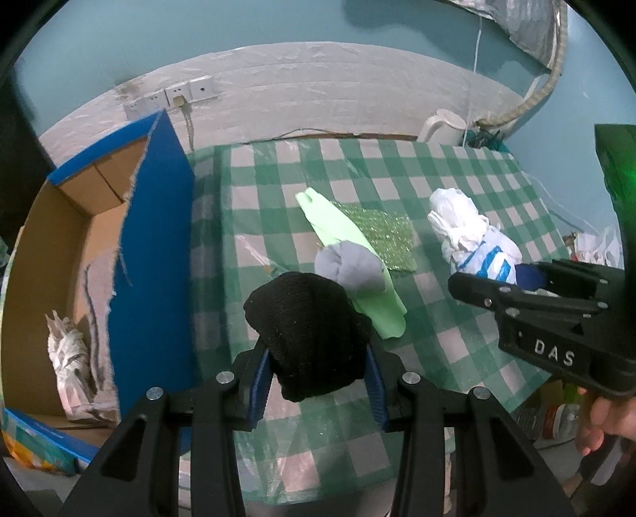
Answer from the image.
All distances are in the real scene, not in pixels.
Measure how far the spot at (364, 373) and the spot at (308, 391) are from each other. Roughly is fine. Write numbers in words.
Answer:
one inch
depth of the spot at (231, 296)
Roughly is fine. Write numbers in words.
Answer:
eight inches
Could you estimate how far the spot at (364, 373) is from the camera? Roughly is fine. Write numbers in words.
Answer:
four inches
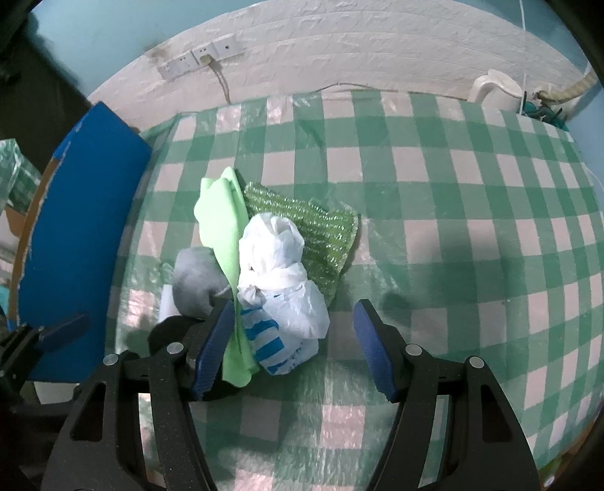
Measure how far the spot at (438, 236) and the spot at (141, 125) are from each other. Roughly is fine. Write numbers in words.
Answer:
fifty inches
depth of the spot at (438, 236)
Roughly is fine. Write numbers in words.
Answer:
six inches
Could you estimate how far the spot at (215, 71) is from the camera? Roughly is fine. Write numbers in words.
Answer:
twenty-five inches
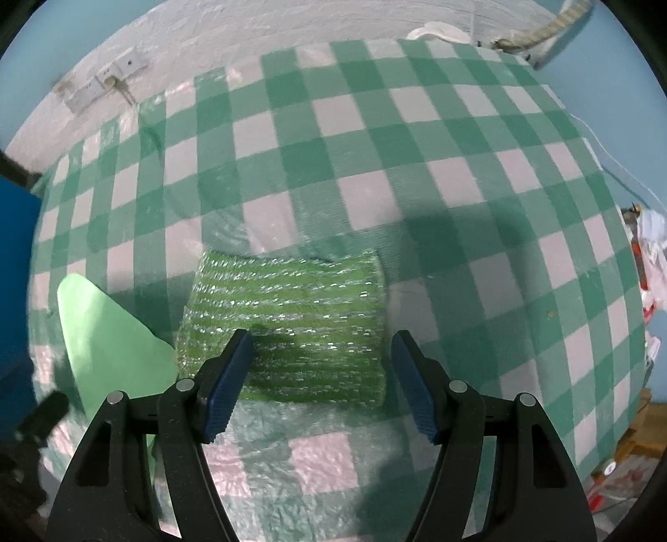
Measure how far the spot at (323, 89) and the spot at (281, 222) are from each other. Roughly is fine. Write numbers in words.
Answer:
five inches
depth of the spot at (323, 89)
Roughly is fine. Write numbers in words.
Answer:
six inches
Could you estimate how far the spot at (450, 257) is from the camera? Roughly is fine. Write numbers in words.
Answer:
six inches
